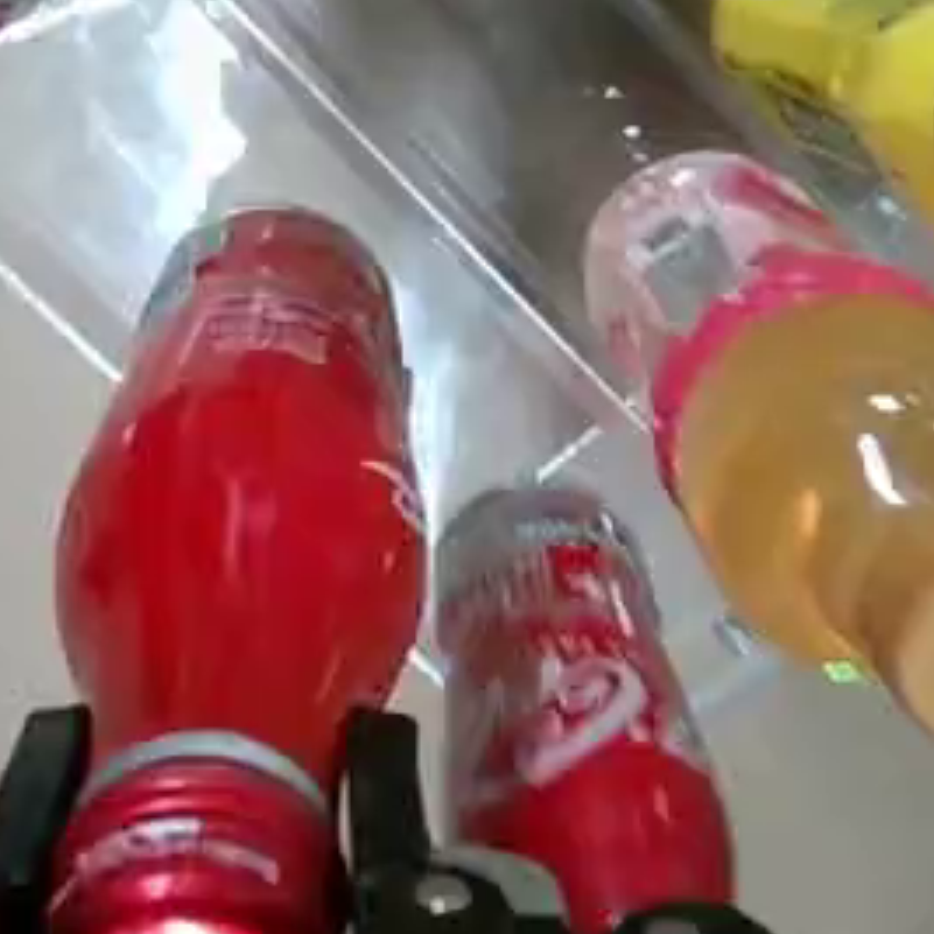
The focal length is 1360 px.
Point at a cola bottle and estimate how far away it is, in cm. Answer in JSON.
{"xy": [239, 529], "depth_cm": 16.6}
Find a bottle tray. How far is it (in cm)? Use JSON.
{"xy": [400, 12], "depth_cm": 45.2}
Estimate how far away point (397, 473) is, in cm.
18.9
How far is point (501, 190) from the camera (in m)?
0.47
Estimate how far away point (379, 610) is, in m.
0.17
